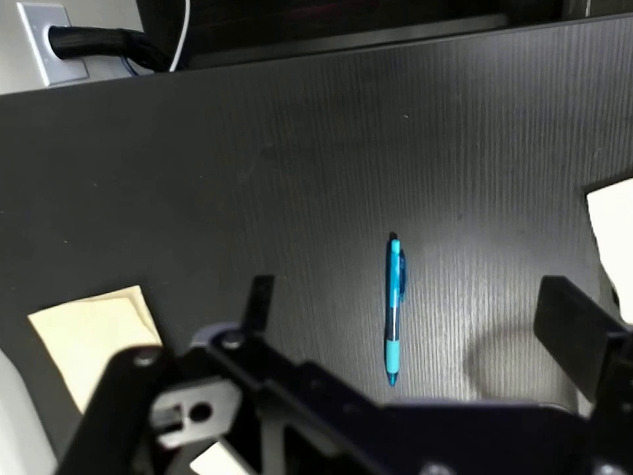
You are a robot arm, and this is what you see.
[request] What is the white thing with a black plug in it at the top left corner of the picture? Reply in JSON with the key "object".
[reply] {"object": "wall outlet"}
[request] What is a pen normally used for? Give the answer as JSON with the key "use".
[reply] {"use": "writing"}
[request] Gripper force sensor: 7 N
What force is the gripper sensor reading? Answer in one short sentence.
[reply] The gripper force sensor reads 7 N.
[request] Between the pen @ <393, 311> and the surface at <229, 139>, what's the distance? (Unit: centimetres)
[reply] Roughly 19.0 cm
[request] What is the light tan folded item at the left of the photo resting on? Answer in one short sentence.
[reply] It is resting on the dark tabletop.
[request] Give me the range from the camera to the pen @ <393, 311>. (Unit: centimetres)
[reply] Roughly 40.1 cm
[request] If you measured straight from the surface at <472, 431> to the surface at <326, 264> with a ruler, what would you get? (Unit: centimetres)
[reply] Roughly 30.5 cm
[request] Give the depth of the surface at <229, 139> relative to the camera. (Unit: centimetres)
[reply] Roughly 35.8 cm
